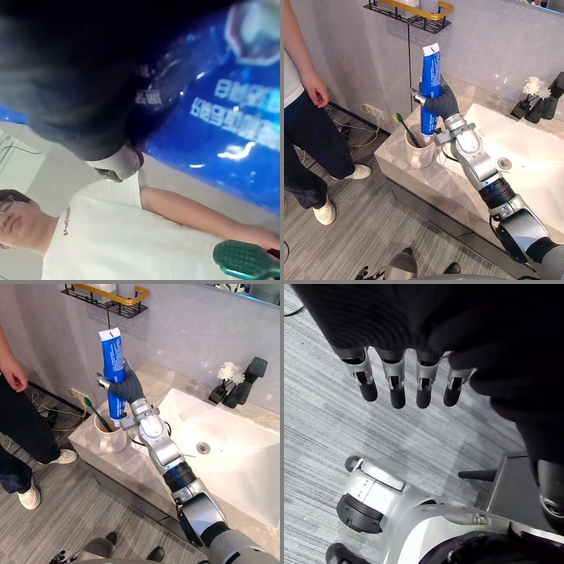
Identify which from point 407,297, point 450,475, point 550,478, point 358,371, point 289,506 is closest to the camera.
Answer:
point 407,297

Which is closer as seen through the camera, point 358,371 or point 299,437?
point 358,371

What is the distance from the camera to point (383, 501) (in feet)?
0.76

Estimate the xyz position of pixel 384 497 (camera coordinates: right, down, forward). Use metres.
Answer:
(-0.052, 0.099, 0.236)

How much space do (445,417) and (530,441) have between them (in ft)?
1.97

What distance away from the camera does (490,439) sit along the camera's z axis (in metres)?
0.74

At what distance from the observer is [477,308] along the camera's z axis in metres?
0.06

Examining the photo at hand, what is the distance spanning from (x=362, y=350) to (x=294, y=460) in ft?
1.86

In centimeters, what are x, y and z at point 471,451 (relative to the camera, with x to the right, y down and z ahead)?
(19.4, 11.1, 70.7)

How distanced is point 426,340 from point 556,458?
8.4 cm

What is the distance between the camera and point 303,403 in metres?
0.58

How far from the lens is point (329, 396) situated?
1.963 feet

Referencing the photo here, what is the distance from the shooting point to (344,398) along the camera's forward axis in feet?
1.99

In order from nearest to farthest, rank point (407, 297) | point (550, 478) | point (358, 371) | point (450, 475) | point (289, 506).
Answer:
1. point (407, 297)
2. point (550, 478)
3. point (358, 371)
4. point (289, 506)
5. point (450, 475)

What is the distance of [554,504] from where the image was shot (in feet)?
0.33

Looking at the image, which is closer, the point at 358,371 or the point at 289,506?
the point at 358,371

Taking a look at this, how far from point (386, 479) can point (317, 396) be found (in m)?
0.48

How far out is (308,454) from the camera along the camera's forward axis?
1.836ft

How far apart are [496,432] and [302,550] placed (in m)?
0.78

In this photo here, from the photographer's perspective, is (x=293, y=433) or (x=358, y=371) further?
(x=293, y=433)

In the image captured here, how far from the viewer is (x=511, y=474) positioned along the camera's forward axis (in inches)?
16.13

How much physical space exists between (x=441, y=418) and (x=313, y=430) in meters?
0.43

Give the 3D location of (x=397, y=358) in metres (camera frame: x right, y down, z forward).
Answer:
(-0.024, -0.058, 0.162)
